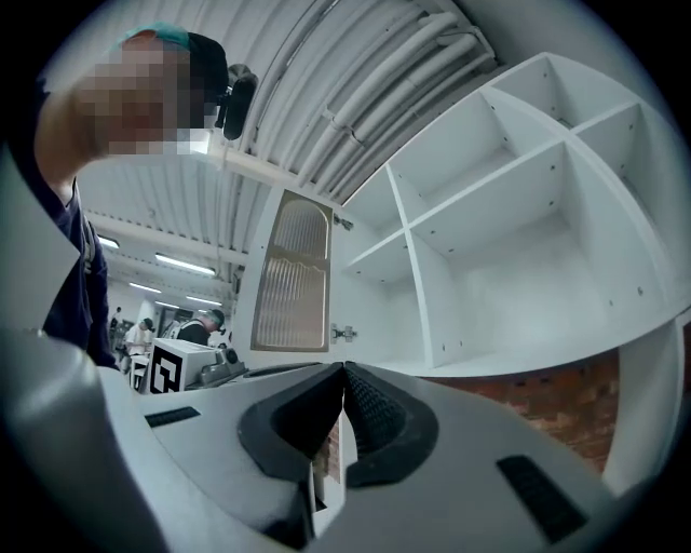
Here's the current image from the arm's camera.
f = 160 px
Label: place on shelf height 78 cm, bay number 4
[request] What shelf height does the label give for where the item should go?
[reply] The label gives a shelf height of 78 cm.
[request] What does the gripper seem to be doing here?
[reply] It seems to be working in front of a white shelf unit, with its jaws pointed toward it.
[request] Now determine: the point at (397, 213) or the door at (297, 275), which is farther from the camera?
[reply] The point at (397, 213).
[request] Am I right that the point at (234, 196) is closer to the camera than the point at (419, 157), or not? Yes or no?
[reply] No.
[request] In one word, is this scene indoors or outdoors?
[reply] Indoors
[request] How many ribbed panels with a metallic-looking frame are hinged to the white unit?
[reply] Just one
